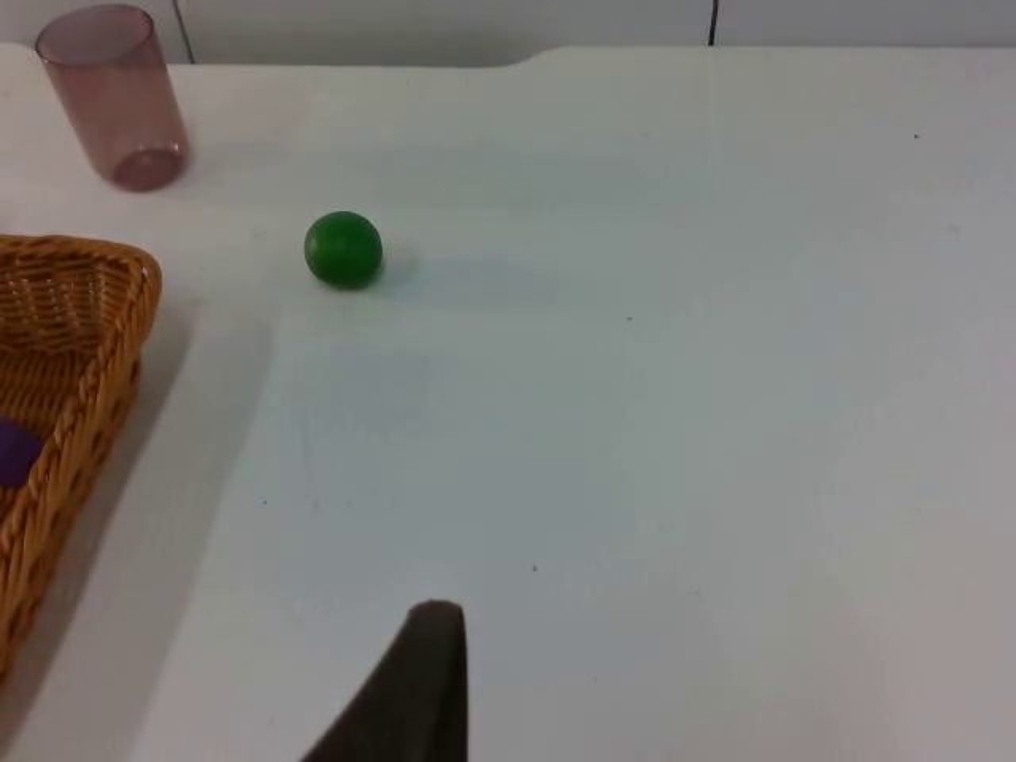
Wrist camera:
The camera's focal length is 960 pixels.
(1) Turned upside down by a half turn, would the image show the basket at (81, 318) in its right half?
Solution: yes
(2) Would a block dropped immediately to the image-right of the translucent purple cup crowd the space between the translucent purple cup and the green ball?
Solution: yes
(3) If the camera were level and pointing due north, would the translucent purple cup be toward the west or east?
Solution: west
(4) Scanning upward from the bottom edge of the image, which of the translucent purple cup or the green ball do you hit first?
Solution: the green ball
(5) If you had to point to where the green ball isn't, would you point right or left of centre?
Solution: right
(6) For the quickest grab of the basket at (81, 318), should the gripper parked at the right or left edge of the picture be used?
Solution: left
